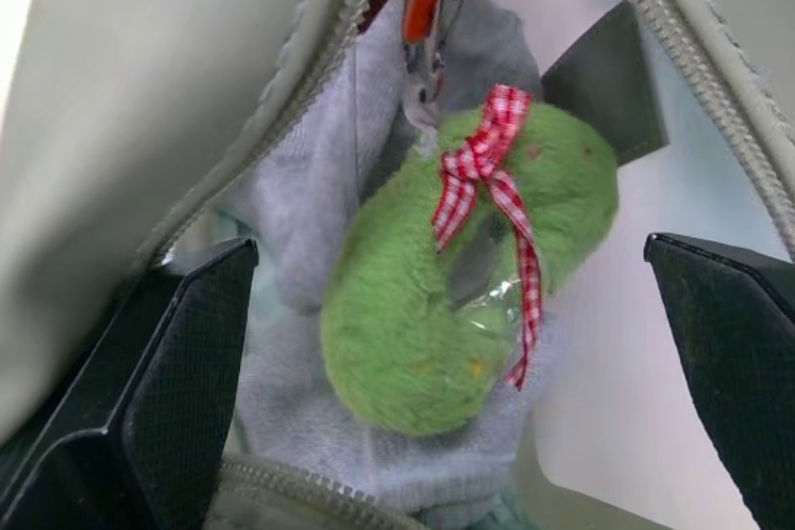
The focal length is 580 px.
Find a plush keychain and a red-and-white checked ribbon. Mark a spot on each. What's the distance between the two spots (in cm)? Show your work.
Plush keychain: pixel (520, 166), depth ~ 13.7 cm
Red-and-white checked ribbon: pixel (472, 166), depth ~ 13.0 cm
Offset in the image plane ~ 1.2 cm
Depth offset = 13.7 - 13.0 = 0.7 cm
Total distance = sqrt(offset in the image plane**2 + depth offset**2) = sqrt(1.2**2 + 0.7**2) = 1.4 cm
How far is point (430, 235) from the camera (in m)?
0.135
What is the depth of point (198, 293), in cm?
7.3
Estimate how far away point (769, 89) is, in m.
0.085
